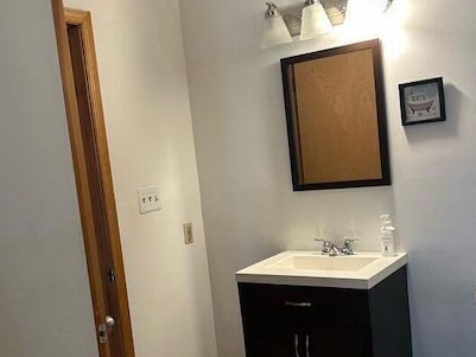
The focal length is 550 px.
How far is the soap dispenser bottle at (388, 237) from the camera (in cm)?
247.5
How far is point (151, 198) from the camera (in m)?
2.721
